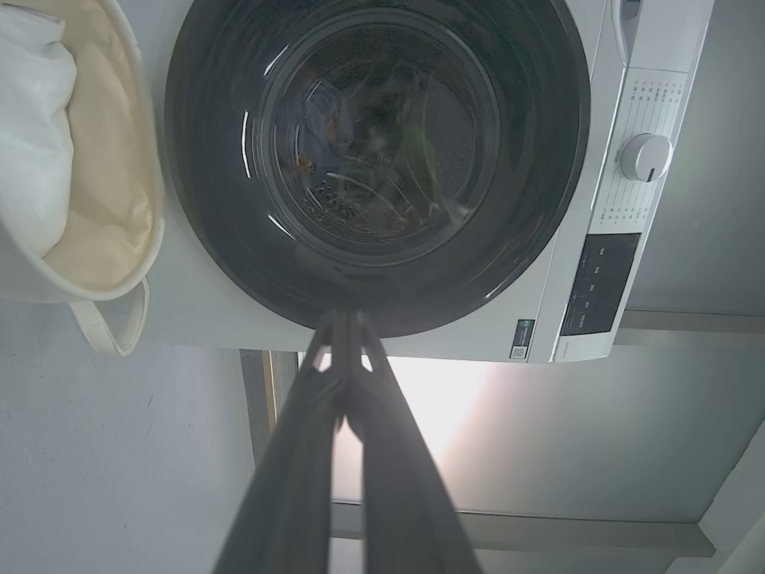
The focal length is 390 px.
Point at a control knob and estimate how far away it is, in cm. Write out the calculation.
Position in the image: (645, 158)
Opposite edges: (620, 154), (669, 161)
Size in pixels = √((669 − 620)² + (161 − 154)²) = 49 px
Physical size ≈ 5.7 cm
Depth = focal length × physical size ÷ size in pixels = 390 × 5.7 ÷ 49 = 45.4 cm
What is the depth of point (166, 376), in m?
0.95
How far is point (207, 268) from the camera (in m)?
0.56
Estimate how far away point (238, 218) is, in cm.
50.1
